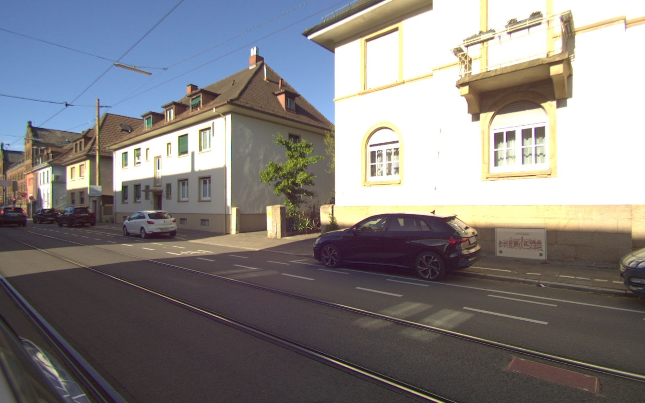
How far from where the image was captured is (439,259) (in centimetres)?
703

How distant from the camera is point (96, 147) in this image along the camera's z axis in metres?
37.0

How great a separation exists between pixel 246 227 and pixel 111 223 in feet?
60.1

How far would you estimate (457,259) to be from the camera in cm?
679

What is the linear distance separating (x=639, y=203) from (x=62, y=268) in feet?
46.3

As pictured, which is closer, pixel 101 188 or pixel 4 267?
pixel 4 267

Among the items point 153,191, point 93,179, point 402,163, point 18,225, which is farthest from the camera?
point 93,179

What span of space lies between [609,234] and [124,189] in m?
32.0

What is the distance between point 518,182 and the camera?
29.7 ft

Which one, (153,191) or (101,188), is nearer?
(153,191)

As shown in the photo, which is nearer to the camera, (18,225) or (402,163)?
(402,163)

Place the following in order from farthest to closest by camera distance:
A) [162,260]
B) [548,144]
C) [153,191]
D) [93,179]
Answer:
[93,179], [153,191], [162,260], [548,144]

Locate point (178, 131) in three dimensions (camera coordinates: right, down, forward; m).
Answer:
(-9.36, -4.54, 22.61)

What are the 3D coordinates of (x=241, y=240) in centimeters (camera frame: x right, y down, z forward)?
(-374, 193, 1647)

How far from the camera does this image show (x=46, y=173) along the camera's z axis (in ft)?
163

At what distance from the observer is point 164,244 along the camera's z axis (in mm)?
15968

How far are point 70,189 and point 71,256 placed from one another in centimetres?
3685

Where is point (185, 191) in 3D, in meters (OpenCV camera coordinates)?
(-8.74, -0.59, 22.19)

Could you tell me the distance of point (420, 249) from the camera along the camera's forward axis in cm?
712

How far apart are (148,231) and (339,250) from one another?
12152mm

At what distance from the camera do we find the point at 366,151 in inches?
503

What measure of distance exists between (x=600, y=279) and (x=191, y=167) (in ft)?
66.6

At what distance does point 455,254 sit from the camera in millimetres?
6894
